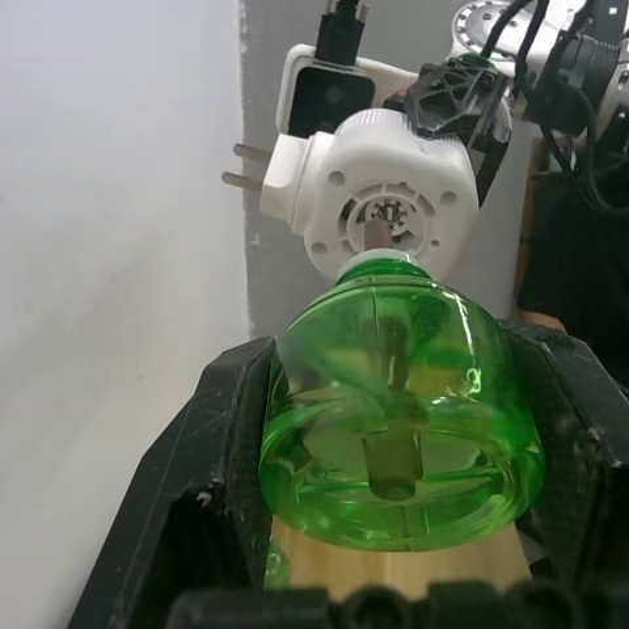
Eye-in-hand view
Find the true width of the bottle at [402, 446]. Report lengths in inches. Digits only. 1.6
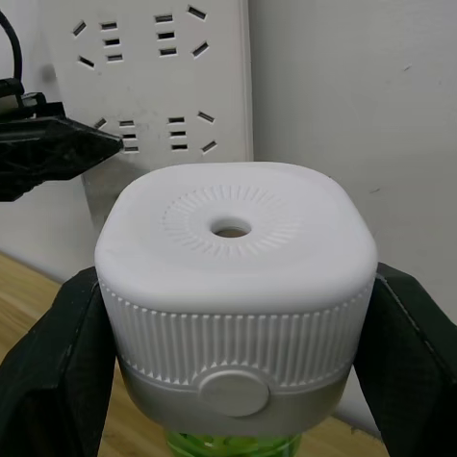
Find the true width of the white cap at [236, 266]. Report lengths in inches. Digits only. 2.0
